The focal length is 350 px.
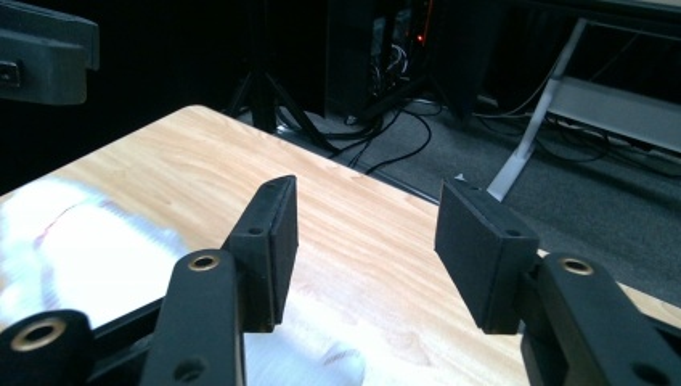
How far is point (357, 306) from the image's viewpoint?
0.316 m

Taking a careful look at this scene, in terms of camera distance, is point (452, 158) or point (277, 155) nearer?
point (277, 155)

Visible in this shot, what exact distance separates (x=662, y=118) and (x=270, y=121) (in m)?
1.451

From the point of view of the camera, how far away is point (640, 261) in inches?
44.87

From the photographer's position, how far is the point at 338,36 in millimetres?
1366

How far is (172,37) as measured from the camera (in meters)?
1.165

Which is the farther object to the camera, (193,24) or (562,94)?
(562,94)

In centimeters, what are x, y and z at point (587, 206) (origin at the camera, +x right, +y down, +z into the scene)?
(94.4, 5.4, 132.4)

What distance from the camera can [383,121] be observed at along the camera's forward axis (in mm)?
1776

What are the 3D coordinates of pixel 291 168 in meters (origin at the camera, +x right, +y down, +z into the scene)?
(-0.064, -0.033, 0.466)

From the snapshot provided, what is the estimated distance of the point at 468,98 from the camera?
144.9cm

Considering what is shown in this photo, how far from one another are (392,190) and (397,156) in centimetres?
114.3

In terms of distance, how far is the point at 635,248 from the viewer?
1.176 metres

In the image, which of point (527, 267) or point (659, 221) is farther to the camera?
point (659, 221)

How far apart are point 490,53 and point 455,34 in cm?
34.2

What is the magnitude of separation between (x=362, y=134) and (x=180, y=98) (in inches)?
31.06

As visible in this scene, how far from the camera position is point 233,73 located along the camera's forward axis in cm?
144.2

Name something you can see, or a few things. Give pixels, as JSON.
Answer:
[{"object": "cloth", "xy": [81, 248]}]
